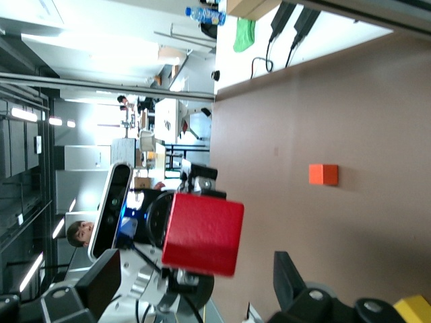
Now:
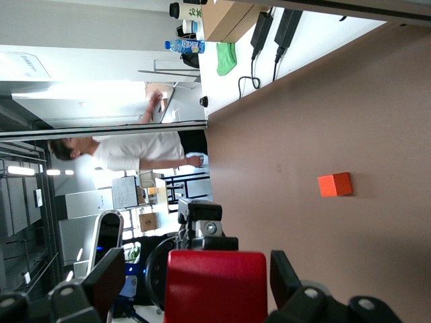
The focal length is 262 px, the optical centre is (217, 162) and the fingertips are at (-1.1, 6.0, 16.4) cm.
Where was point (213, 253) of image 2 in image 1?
[207, 199]
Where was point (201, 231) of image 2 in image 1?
[199, 184]
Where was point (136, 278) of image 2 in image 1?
[137, 221]
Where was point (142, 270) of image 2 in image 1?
[143, 215]
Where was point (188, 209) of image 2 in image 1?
[190, 168]
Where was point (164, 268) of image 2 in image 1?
[163, 214]
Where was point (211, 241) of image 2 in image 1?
[206, 192]
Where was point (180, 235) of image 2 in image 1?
[179, 190]
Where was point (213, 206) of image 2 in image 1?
[211, 169]
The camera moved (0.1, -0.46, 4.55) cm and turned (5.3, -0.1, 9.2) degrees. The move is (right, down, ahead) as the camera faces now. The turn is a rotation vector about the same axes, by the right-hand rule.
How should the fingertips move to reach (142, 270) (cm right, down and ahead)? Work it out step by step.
Same point in image 1: (143, 215)
Lens distortion: small
With the camera's turn undone = (143, 215) rotated by (-5.3, 0.1, -9.2) degrees = (153, 252)
Shift in y = 252 - 270 = -18 px
Pixels from centre = 252 - 162 = 90 px
Depth = (focal length * move down - pixels from centre * move ahead) / shift = (262 * (-0.46) - 90 * 4.55) / (-18) = (-120.52 - 409.5) / (-18) = -530.02 / (-18) = 29.4 cm
Right of the camera = (x - centre x) * depth / focal length = (142 - 217) * 29.4 / 262 = -8.4 cm
Down from the camera = (y - centre y) * depth / focal length = (270 - 162) * 29.4 / 262 = 12.1 cm
Offset = (right, down, depth) - fingertips = (-8.4, 12.1, 29.4) - (-1.1, 6.0, 16.4) = (-7.3, 6.1, 13.0) cm
If I closed now, would that point be between the fingertips? no
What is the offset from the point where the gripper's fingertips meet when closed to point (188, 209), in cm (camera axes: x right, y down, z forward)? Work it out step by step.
Same point in image 1: (190, 168)
Lens distortion: small, but the parallax is too slight for a reliable depth
Estimated depth: about 21.2 cm
Right of the camera = (x - centre x) * depth / focal length = (188 - 217) * 21.2 / 262 = -2.3 cm
Down from the camera = (y - centre y) * depth / focal length = (209 - 162) * 21.2 / 262 = 3.8 cm
Offset = (right, down, depth) - fingertips = (-2.3, 3.8, 21.2) - (-1.1, 6.0, 16.4) = (-1.2, -2.2, 4.8) cm
If I closed now, would that point be between the fingertips? no
